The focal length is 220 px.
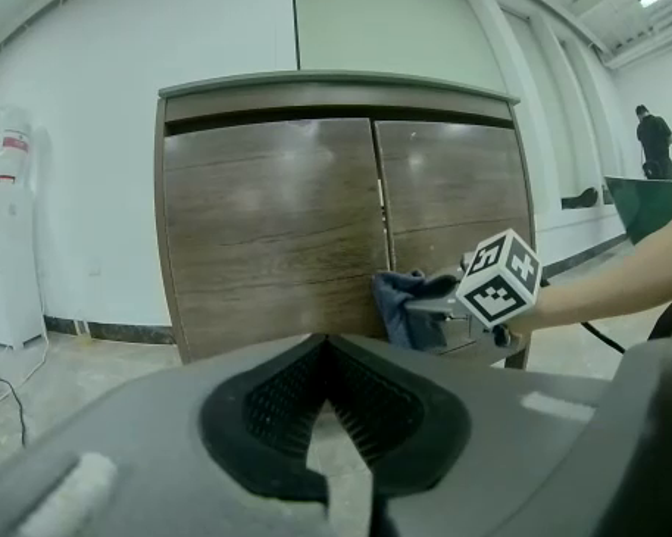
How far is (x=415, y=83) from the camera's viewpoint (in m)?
0.317

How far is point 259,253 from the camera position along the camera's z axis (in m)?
0.330

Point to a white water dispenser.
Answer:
(5, 230)

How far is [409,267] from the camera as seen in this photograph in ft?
1.245

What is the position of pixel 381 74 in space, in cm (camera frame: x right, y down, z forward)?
(8.9, -34.0, 29.9)

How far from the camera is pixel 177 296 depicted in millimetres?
315

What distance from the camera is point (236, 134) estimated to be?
28.8 cm

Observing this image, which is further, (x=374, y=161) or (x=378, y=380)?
(x=374, y=161)

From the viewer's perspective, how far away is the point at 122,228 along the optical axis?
708 millimetres

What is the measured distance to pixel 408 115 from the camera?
13.24 inches

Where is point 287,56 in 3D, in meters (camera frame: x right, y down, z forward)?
(-0.208, -0.947, 0.705)

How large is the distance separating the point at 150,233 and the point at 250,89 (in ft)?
2.628

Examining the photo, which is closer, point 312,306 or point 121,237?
point 312,306

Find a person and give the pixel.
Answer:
(652, 140)

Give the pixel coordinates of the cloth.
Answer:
(400, 306)

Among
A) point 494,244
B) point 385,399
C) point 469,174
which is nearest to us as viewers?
point 385,399

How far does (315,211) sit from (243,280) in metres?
0.158

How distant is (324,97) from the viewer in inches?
11.82

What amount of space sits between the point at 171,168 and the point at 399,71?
1313 mm

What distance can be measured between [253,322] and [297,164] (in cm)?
26.6
